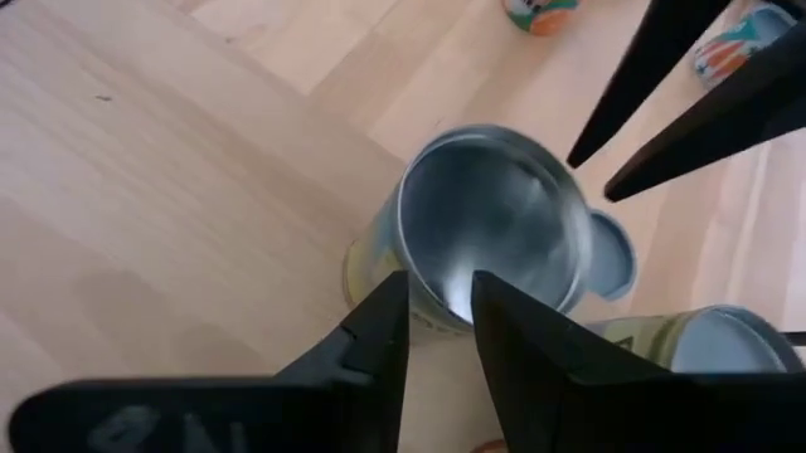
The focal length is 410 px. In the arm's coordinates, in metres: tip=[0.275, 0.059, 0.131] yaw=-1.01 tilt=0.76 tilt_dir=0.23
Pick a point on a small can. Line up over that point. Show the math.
Small can: pixel (530, 19)
Where the gripper would land: (361, 329)
Error right in the image ≈ 0.142 m
Error up in the image ≈ 0.265 m
Image right, in the arm's axes = (cos(yaw), sin(yaw)) = (cos(-1.01), sin(-1.01)) = (0.532, -0.847)
Image up, in the arm's axes = (-sin(yaw), cos(yaw)) = (0.847, 0.532)
Move = error right · image right + error up · image up = 0.142 · (0.532, -0.847) + 0.265 · (0.847, 0.532) = (0.300, 0.021) m
New position = tip + move = (0.275, 0.059) + (0.300, 0.021) = (0.575, 0.080) m
Length of the move = √(0.300² + 0.021²) = 0.301 m
Lined up before the move (within 0.02 m)? 0.301 ≥ 0.02, so no
